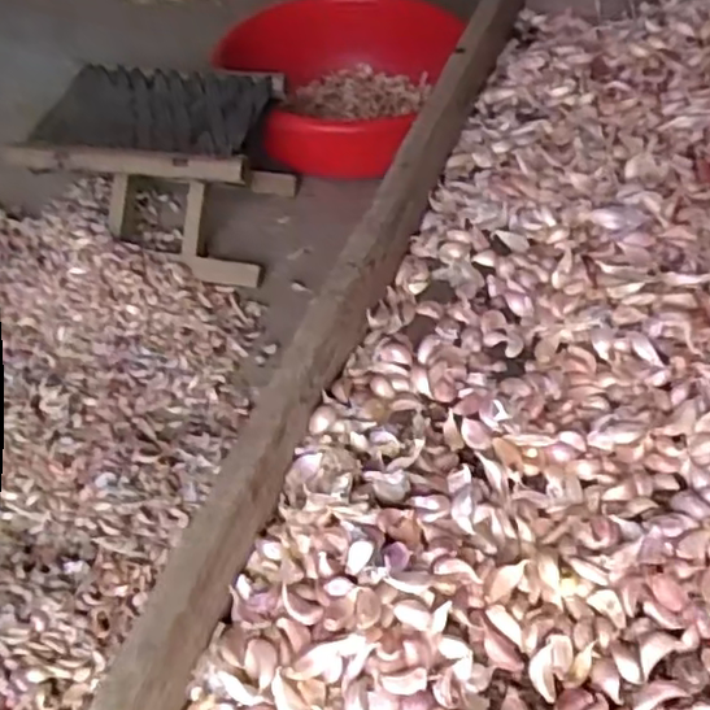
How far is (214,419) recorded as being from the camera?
35.18 inches

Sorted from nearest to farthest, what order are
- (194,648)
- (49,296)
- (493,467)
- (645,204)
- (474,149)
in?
1. (194,648)
2. (493,467)
3. (645,204)
4. (474,149)
5. (49,296)

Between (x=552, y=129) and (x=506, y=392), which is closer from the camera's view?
(x=506, y=392)

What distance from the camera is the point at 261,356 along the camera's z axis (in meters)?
0.95

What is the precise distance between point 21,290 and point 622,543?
815 millimetres

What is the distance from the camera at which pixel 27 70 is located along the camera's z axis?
156.1 cm

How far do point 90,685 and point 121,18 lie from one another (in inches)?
53.95

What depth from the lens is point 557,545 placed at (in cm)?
43.0

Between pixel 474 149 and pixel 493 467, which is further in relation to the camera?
pixel 474 149

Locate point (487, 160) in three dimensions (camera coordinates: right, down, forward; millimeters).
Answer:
(103, -151, 639)

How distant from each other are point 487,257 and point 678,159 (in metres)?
0.17

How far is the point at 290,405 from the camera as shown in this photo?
0.42 metres

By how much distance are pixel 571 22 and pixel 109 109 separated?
0.56 m

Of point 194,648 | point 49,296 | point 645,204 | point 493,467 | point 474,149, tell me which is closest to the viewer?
point 194,648

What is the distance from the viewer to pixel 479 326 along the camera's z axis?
1.744 feet

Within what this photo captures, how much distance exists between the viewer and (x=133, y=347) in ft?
3.18

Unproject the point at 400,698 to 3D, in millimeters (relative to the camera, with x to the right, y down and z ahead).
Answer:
(20, 150, 363)

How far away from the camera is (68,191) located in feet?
3.83

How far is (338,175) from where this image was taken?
1174mm

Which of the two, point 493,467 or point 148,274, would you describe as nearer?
point 493,467

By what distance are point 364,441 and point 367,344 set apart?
94 millimetres

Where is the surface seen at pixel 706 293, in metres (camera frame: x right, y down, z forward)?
(0.220, -0.038, 0.513)

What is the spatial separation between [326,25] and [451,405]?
1004 millimetres
